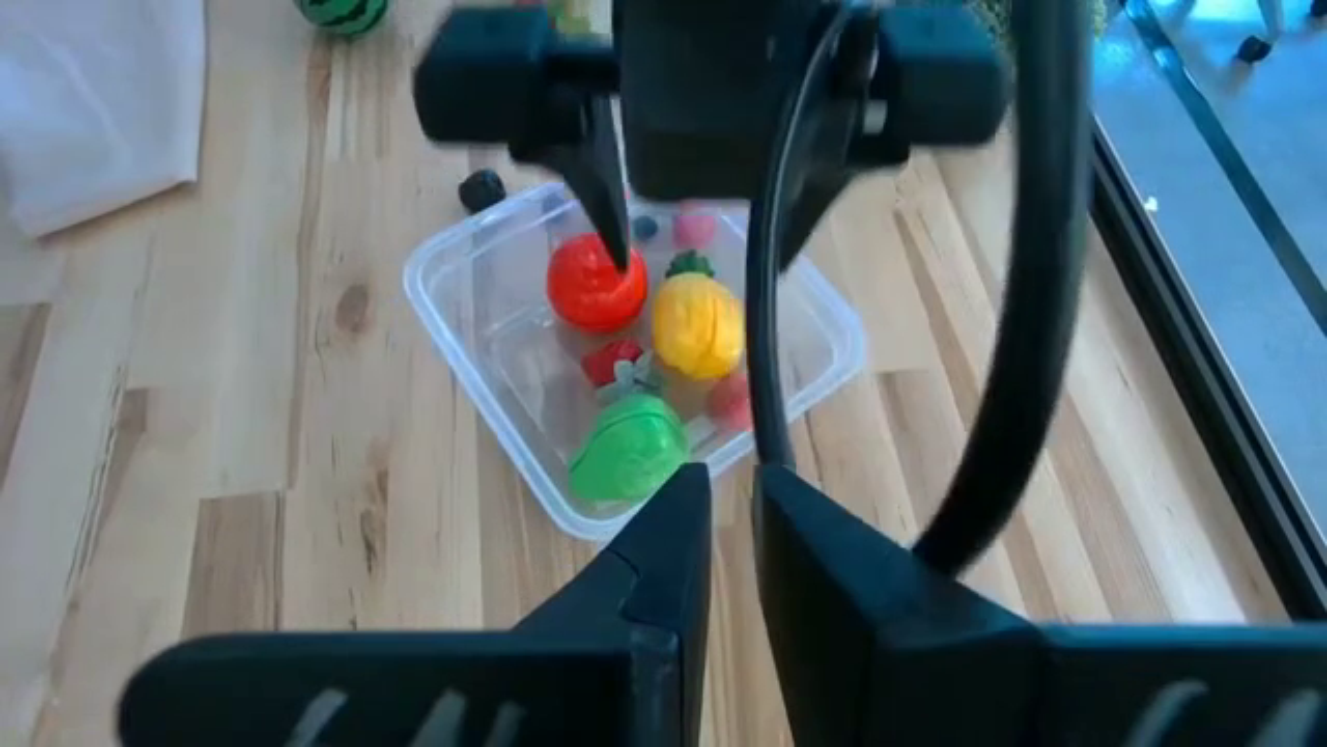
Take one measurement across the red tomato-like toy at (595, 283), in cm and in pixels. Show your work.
Actual span ≈ 5.3 cm
Edges: (547, 268), (644, 300)
Span in the image = √((644 - 547)² + (300 - 268)²) = 102 px
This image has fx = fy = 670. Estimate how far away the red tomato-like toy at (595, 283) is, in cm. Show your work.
Distance = focal length · actual span / span in the image = 670 · 5.3 / 102 = 34.8 cm
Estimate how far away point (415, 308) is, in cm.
37.3
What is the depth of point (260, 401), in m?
0.343
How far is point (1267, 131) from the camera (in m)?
1.752
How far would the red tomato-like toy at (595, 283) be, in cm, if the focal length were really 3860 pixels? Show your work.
Distance = focal length · actual span / span in the image = 3860 · 5.3 / 102 = 200.6 cm
